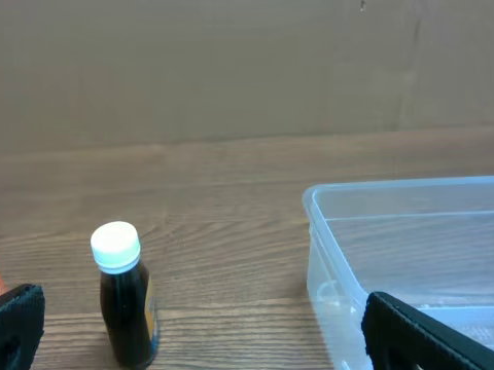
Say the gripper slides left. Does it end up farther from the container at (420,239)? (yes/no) yes
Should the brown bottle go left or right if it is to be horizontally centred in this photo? right
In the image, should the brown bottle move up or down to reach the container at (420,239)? up
